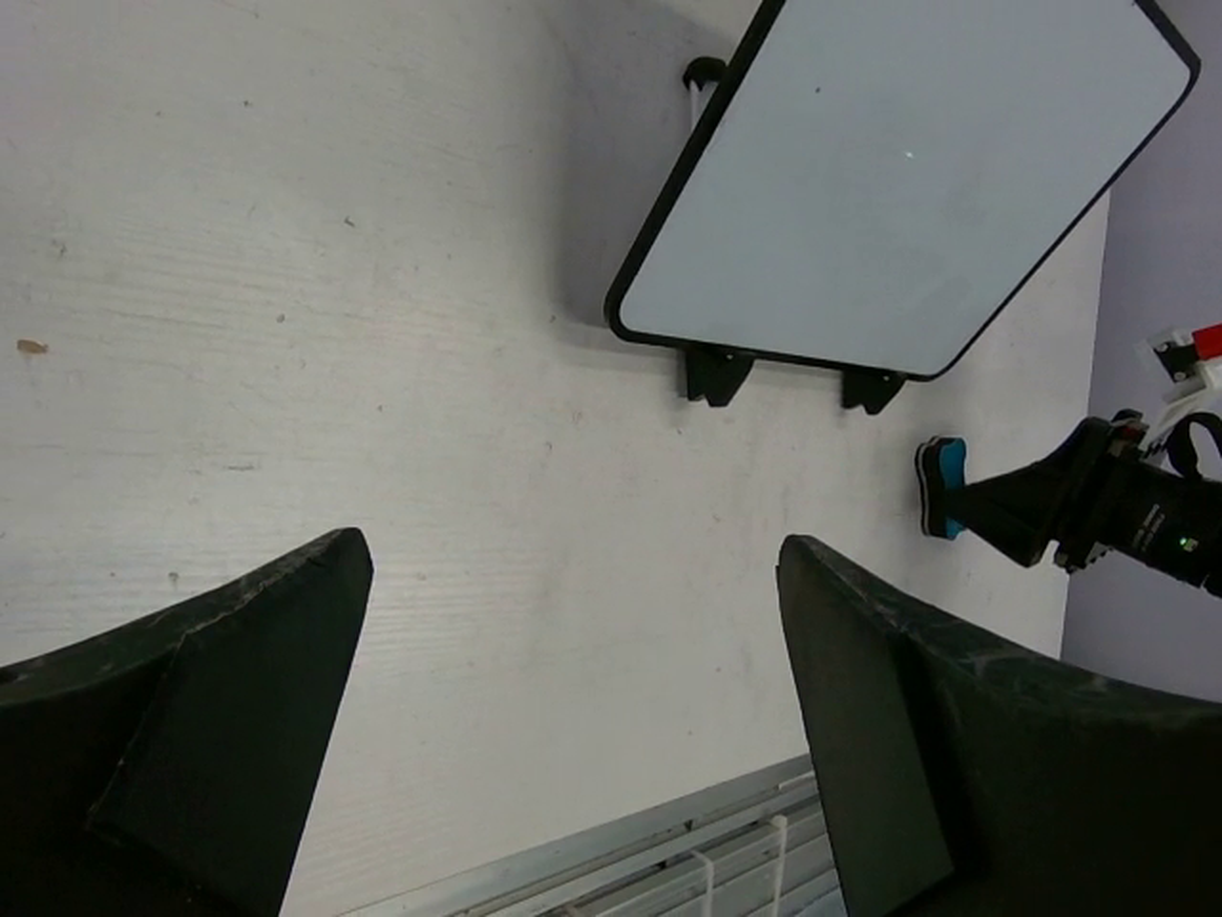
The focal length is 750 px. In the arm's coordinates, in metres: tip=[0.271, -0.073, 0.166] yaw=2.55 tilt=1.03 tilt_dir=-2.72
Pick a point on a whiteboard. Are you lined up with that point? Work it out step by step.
Whiteboard: pixel (892, 157)
Spot straight below the gripper: (300, 488)
Offset right in the picture: about 0.224 m
Offset up in the picture: about 0.140 m
Picture right, in the arm's axes = (cos(yaw), sin(yaw)) = (cos(2.55), sin(2.55)) = (-0.830, 0.558)
Picture up, in the arm's axes = (-sin(yaw), cos(yaw)) = (-0.558, -0.830)
Move = offset right * picture right + offset up * picture up = 0.224 * (-0.830, 0.558) + 0.140 * (-0.558, -0.830) = (-0.264, 0.009) m
New position = tip + move = (0.271, -0.073) + (-0.264, 0.009) = (0.007, -0.064) m
Length of the move = sqrt((-0.264)^2 + 0.009^2) = 0.264 m
Lined up (within 0.02 m)? 0.264 >= 0.02, so no
